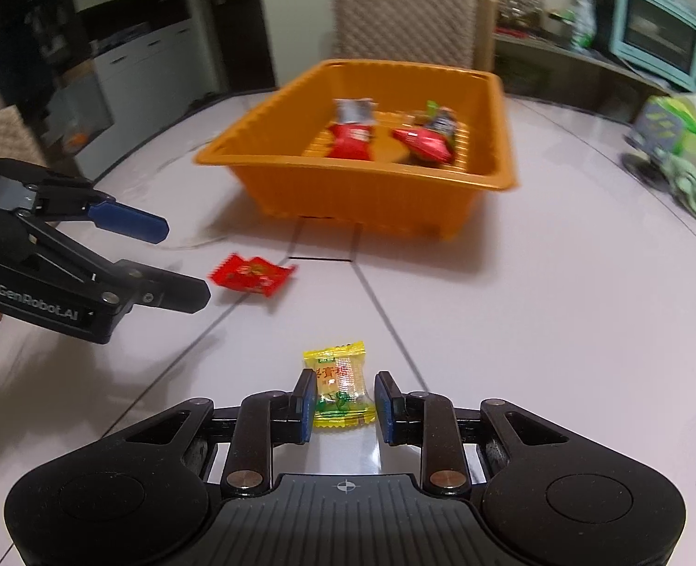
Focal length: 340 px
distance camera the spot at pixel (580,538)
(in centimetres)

3.4

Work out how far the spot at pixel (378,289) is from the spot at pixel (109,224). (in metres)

0.178

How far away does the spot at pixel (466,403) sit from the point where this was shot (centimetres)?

16.3

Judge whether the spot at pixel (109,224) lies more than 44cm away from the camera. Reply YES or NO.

NO

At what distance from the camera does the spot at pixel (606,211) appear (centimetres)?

25.7

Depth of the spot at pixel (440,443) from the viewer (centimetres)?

6.8

